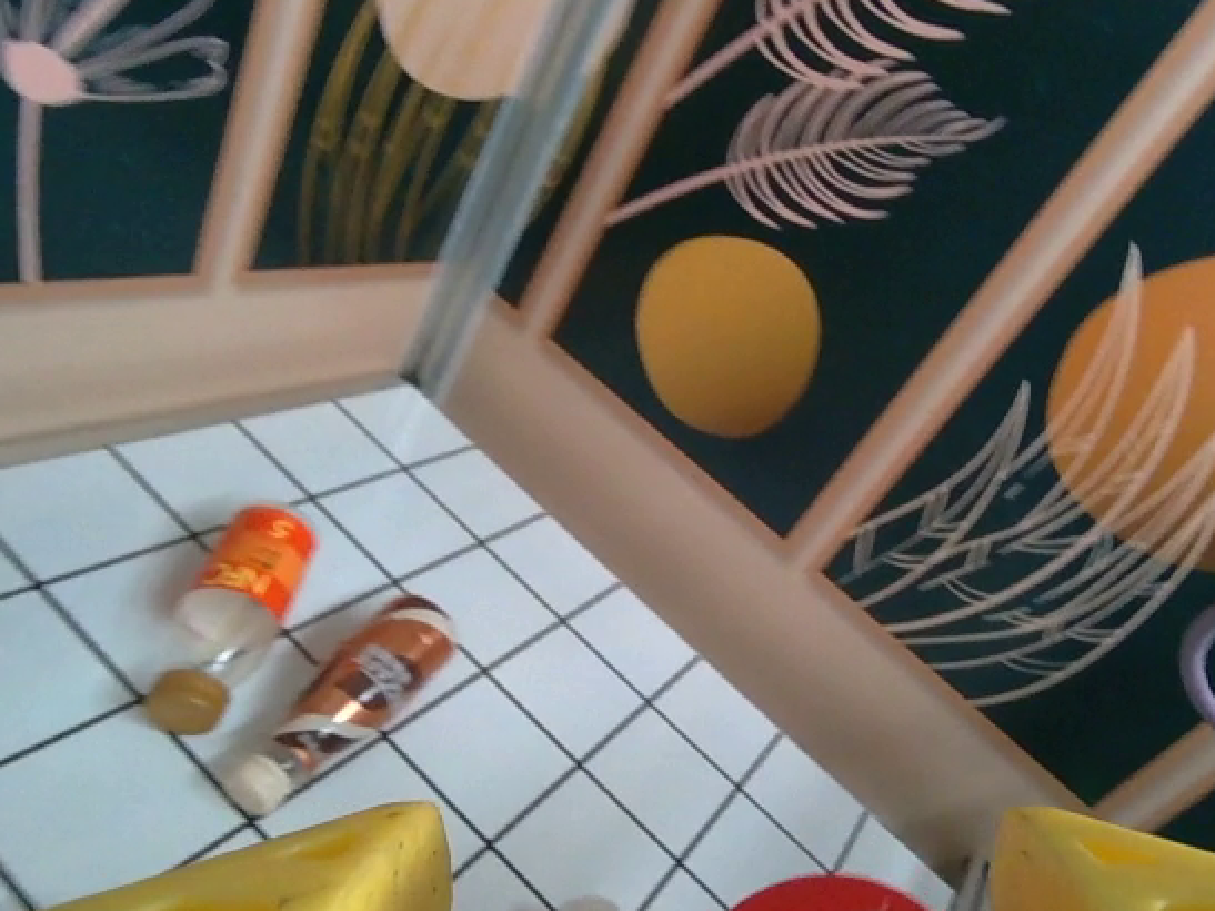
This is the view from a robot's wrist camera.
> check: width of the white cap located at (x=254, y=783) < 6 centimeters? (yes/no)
Yes
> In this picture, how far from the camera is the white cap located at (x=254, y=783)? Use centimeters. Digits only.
48.0
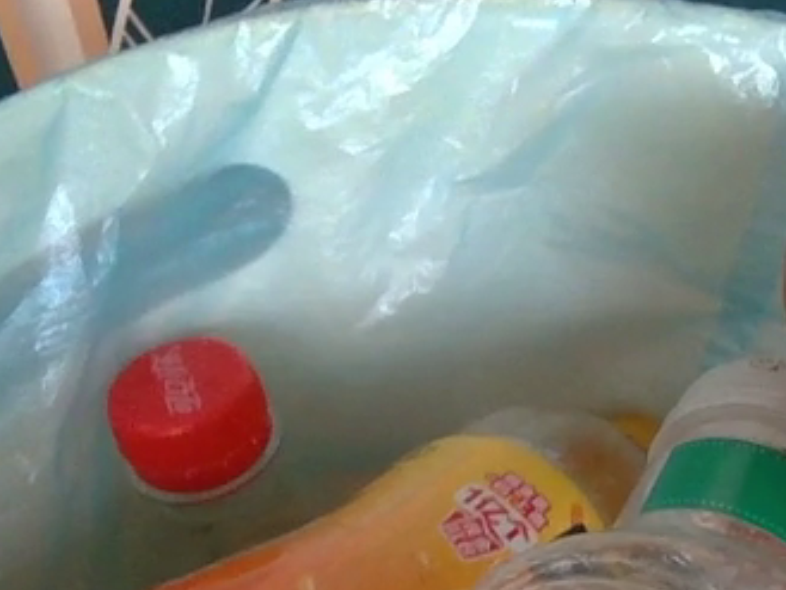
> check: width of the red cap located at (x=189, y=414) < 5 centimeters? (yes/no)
Yes
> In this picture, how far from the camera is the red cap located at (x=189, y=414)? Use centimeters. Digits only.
18.2
